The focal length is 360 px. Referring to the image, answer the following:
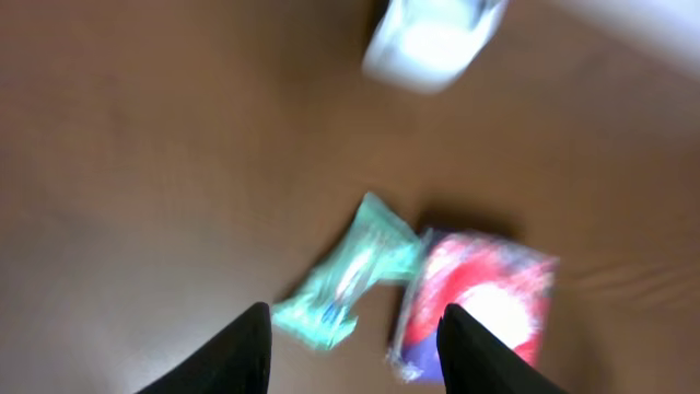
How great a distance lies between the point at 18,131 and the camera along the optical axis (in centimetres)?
24.4

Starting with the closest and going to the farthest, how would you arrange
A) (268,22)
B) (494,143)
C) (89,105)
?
(89,105) < (268,22) < (494,143)

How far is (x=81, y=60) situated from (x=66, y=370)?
0.736ft

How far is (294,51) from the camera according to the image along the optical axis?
1.002 ft

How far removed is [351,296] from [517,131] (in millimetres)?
257

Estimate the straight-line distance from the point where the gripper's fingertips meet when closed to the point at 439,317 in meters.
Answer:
0.21

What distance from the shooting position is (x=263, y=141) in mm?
298

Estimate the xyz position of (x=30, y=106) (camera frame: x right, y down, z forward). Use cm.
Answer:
(-22.6, -6.4, 24.6)

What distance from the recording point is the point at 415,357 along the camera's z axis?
0.960ft

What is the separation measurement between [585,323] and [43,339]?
20.94 inches

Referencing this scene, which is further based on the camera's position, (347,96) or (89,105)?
(347,96)

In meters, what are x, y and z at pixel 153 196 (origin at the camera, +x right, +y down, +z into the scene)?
(-0.154, -0.001, 0.272)

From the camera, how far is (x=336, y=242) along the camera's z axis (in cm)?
32.0

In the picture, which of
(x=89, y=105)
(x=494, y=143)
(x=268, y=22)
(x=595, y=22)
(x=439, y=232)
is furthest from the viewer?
(x=595, y=22)

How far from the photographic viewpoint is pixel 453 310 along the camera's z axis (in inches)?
3.49

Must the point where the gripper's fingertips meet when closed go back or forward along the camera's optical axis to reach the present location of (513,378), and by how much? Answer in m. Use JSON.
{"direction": "back", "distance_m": 0.037}

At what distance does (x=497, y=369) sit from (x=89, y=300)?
29.9cm

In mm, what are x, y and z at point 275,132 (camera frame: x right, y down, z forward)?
(-66, -55, 301)

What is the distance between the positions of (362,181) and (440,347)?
24.3 centimetres

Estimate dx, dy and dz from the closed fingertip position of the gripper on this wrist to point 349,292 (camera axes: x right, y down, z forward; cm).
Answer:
(-0.2, 4.2, 18.8)

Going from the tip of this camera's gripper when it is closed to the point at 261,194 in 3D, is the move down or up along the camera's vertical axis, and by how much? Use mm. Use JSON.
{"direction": "up", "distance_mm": 37}

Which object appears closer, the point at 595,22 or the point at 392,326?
the point at 392,326

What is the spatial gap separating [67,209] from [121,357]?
0.384ft

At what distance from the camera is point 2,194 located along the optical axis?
24.1cm

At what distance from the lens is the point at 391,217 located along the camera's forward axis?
326 millimetres

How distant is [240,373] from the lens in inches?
2.95
